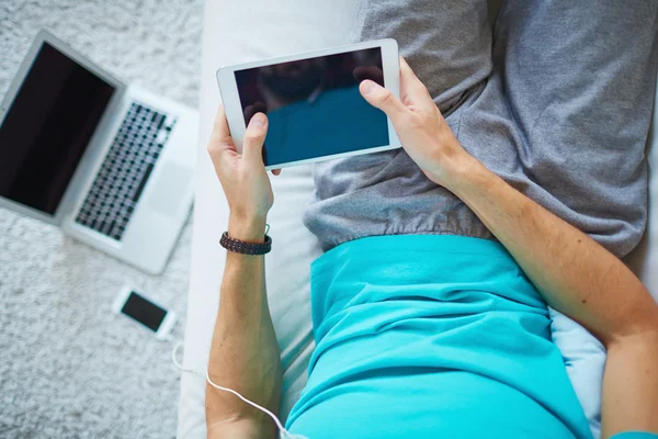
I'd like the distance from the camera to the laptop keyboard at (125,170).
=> 130.8 cm
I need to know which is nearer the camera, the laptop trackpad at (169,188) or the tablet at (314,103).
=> The tablet
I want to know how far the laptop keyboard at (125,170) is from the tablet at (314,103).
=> 56.4 cm
